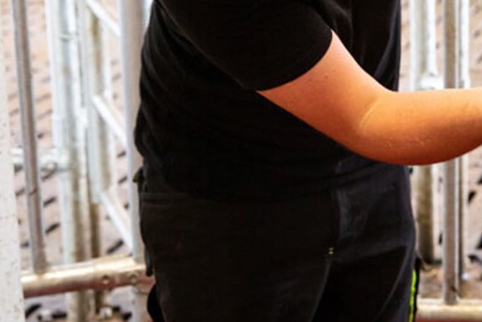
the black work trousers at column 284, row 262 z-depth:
3.2 m.
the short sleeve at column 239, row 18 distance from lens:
2.8 m.
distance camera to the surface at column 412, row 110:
2.7 m.
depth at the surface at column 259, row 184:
3.2 m.
